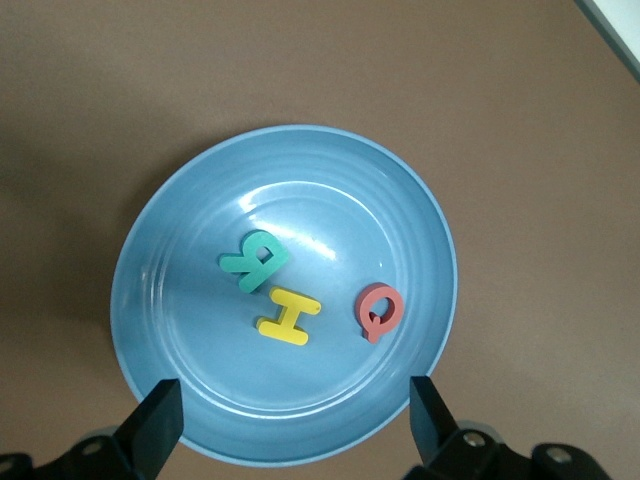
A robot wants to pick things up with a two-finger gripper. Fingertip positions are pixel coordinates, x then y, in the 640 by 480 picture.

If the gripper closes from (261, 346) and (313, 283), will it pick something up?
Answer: Yes

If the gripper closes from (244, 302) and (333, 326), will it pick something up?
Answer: No

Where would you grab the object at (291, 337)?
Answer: [[279, 365], [296, 261]]

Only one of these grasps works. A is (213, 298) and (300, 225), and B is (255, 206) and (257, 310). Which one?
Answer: A

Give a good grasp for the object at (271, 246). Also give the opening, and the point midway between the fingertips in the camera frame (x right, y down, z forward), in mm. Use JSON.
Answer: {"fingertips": [[240, 304], [270, 214]], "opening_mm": 54, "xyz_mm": [-38, 11, 220]}

